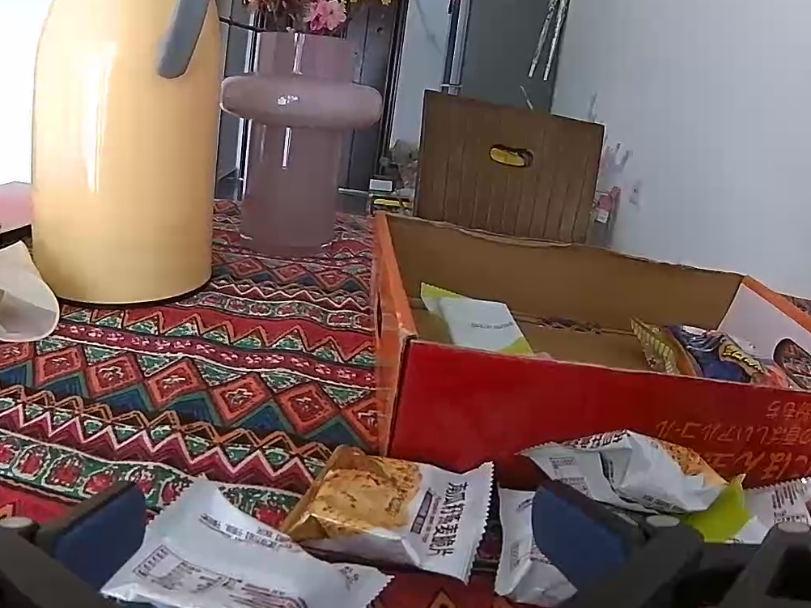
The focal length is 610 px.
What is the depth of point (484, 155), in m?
1.184
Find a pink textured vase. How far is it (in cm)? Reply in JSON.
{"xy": [299, 99], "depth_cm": 47.1}
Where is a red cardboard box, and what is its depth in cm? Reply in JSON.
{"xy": [457, 410], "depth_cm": 23.0}
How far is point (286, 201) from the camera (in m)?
0.518
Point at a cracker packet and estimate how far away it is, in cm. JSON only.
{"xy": [394, 512], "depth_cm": 21.6}
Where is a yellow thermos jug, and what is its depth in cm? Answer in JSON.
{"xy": [129, 51], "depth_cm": 32.1}
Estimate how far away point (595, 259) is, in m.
0.426
